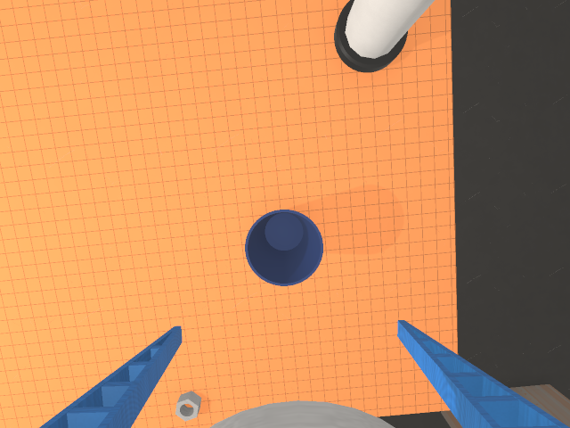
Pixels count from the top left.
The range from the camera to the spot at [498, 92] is 47.1 inches.
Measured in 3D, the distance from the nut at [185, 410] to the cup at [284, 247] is 11.5 inches.
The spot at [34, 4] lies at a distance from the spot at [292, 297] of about 20.4 inches.
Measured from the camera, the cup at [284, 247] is 16.5 inches away.
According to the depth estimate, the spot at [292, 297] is 17.0 inches from the camera.
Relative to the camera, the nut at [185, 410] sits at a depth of 17.6 inches.
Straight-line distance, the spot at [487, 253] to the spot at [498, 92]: 26.4 inches.
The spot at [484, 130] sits 47.9 inches from the camera.
